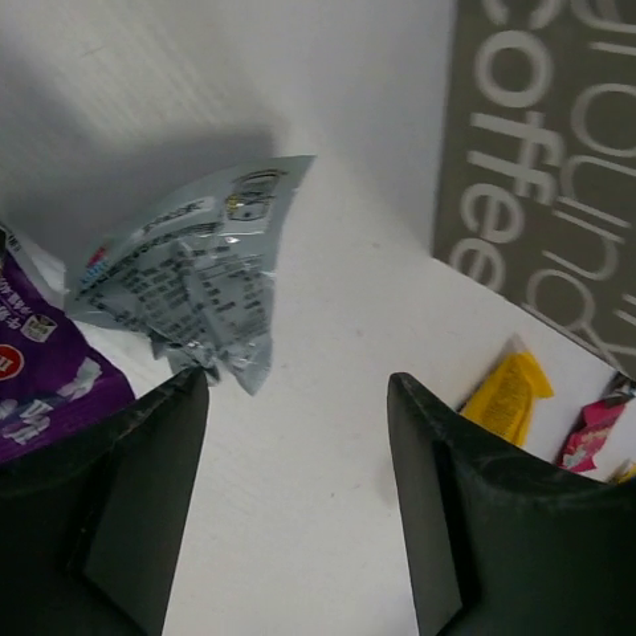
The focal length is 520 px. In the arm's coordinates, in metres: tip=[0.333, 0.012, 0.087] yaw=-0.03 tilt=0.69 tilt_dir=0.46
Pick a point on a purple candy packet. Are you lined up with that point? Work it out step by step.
Purple candy packet: pixel (7, 380)
Spot straight below the gripper: (221, 312)
Error right in the image: about -0.068 m
Error up in the image: about 0.006 m, after correcting for the viewing angle (in raw pixels, the point is below the landing spot)
Image right, in the arm's axes = (cos(yaw), sin(yaw)) = (cos(-0.03), sin(-0.03)) = (1.000, -0.030)
Image up, in the arm's axes = (-sin(yaw), cos(yaw)) = (0.030, 1.000)
Move = error right * image right + error up * image up = -0.068 * (1.000, -0.030) + 0.006 * (0.030, 1.000) = (-0.068, 0.008) m
New position = tip + move = (0.333, 0.012) + (-0.068, 0.008) = (0.265, 0.020) m
Distance to move = sqrt((-0.068)^2 + 0.008^2) = 0.068 m
Lined up (within 0.02 m)? 0.068 >= 0.02, so no
